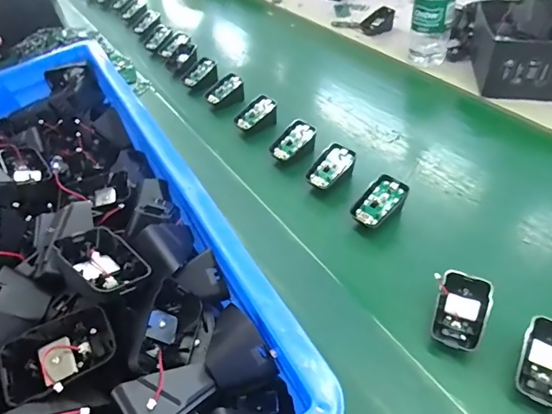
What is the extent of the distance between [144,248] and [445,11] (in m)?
0.648

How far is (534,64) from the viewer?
637 mm

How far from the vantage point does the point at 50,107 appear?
63.1 centimetres

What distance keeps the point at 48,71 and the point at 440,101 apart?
0.633 meters

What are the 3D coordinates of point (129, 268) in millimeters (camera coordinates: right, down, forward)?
(-106, 45, 313)

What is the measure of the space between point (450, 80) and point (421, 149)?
0.198m

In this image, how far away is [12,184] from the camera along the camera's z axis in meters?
0.487

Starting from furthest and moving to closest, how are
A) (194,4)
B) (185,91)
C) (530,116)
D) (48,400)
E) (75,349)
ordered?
(194,4), (185,91), (530,116), (75,349), (48,400)

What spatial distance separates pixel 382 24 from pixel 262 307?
0.786 m

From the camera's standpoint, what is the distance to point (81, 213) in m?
0.350

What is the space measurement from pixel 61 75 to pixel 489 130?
690 mm

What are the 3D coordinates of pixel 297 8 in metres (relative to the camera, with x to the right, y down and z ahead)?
(0.053, -0.496, 1.078)

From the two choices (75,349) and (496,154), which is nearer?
(75,349)

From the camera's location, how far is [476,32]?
0.771m

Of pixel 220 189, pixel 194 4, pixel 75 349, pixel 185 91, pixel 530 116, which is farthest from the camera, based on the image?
pixel 194 4

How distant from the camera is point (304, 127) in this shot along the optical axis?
62.8 cm

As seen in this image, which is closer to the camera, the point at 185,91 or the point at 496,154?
the point at 496,154

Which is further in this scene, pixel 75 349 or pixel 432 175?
pixel 432 175

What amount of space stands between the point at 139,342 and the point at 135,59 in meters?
0.812

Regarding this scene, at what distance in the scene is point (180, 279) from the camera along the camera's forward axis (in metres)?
0.337

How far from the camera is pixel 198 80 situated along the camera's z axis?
2.656ft

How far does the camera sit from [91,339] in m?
0.301

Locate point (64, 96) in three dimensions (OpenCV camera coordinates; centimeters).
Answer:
(-30.9, -16.1, 62.8)
